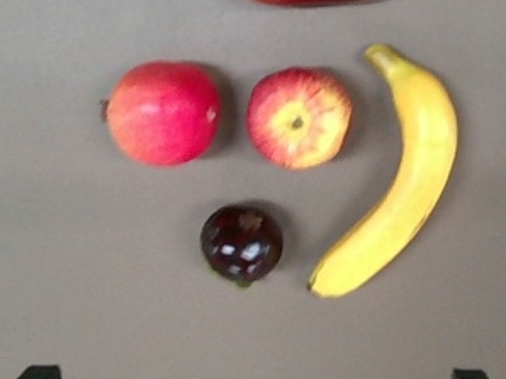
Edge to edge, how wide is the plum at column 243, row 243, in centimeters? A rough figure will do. I'd estimate 6 centimeters.
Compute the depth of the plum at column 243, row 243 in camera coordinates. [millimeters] 472 millimeters, roughly.
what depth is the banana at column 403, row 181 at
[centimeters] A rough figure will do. I'd say 46 centimeters.
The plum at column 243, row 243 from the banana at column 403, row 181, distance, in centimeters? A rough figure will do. My estimate is 12 centimeters.
